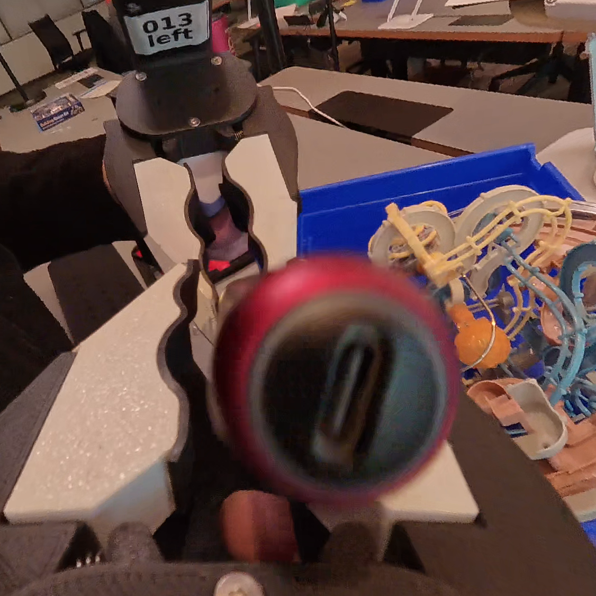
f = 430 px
How far is pixel [72, 113] from where the picture was taken (centimeters)?
184.5
Could you estimate how far pixel [450, 480] is from the camera (centimeters)?
7.0
Where along the depth axis is pixel [59, 472], counting from the camera (centimeters)?
6.2
